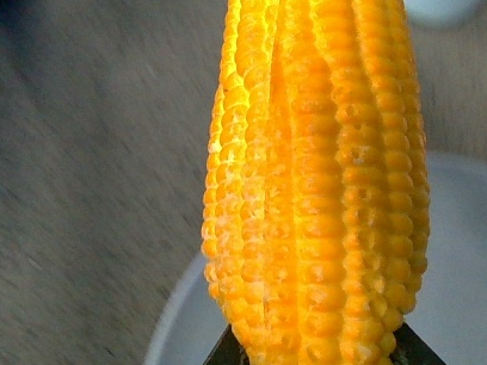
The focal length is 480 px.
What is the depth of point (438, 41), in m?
0.300
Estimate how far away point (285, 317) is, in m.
0.076
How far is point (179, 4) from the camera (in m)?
0.311
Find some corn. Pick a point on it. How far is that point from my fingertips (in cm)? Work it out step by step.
Where the fingertips would meet: pixel (312, 321), depth ≈ 10.0 cm
Corn: pixel (315, 215), depth ≈ 7.9 cm
Ahead = object depth - fingertip depth = 7.9 - 10.0 = -2.1 cm
Right of the fingertips ≈ -0.1 cm
Down from the fingertips ≈ -2.2 cm
Total distance = √(ahead² + right² + down²) = √((-2.1)² + (-0.1)² + (-2.2)²) = 3.0 cm
